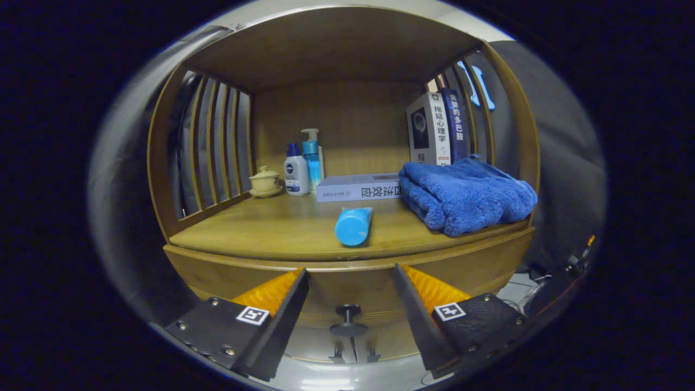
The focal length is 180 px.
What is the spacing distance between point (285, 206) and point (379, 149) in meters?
0.322

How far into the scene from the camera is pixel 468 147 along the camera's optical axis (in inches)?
12.41

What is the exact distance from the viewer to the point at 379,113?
18.32 inches

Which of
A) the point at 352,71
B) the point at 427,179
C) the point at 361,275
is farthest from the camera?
the point at 352,71

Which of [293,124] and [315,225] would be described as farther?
[293,124]

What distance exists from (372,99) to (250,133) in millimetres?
405

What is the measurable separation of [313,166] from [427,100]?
34.9cm

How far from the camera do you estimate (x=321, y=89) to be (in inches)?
17.51

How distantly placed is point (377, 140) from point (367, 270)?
17.51 inches

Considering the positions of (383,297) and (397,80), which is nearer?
(383,297)

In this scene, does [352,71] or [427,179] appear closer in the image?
[427,179]

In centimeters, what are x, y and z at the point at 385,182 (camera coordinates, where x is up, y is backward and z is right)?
(5.0, -36.9, 7.1)

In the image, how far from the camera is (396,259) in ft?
0.516

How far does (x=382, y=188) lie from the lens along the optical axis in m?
0.367

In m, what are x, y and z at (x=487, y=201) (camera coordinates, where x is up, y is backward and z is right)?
(0.001, -0.166, 0.160)

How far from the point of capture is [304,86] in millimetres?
439

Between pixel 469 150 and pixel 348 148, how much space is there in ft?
1.084

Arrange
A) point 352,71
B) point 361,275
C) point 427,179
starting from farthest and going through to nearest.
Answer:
point 352,71 > point 427,179 > point 361,275

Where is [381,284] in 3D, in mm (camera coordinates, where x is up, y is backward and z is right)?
(-91, -153, 29)

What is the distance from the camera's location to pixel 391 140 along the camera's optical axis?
0.488 m

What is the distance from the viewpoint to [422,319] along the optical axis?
0.069 m

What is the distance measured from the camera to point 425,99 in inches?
12.46

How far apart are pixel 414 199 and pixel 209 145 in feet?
1.493
